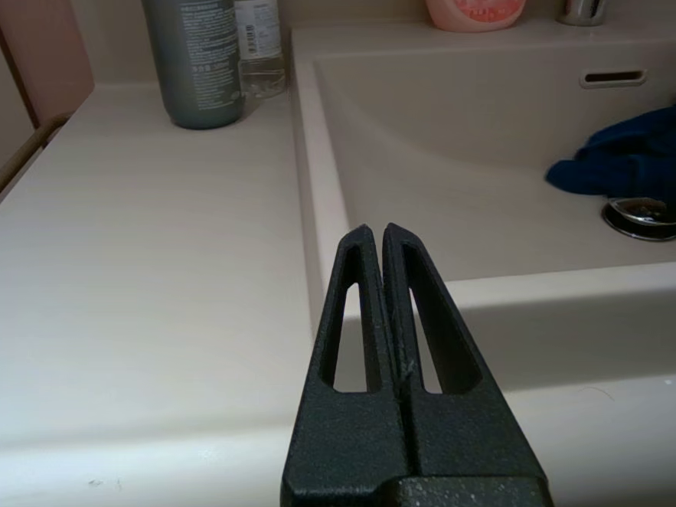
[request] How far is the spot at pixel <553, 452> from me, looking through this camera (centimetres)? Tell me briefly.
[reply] 20.0 centimetres, roughly.
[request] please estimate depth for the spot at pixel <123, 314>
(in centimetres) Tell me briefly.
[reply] It's about 26.7 centimetres away.
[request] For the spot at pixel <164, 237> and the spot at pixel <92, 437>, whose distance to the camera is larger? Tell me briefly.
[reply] The spot at pixel <164, 237> is the more distant one.
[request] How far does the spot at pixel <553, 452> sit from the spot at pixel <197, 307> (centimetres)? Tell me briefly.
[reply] They're about 18.7 centimetres apart.
